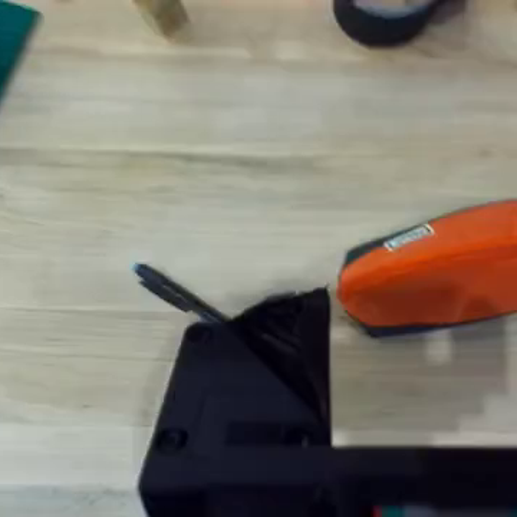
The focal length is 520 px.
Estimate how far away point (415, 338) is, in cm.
43.2
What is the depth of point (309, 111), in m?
0.460
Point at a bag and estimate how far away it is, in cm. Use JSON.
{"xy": [494, 262], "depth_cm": 35.5}
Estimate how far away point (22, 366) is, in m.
0.422
